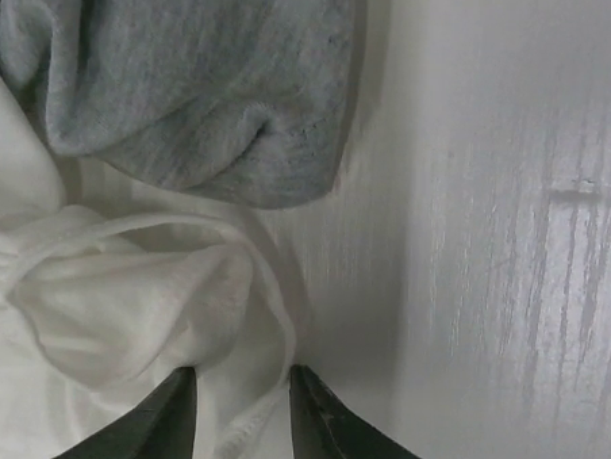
**Robot, how far forward along the approach axis is the white fabric near (x=0, y=316) from your fingertips? A rough figure will do.**
roughly 1 centimetre

**Which way is the white fabric near (x=0, y=316), left or right of the gripper jaws?**
left

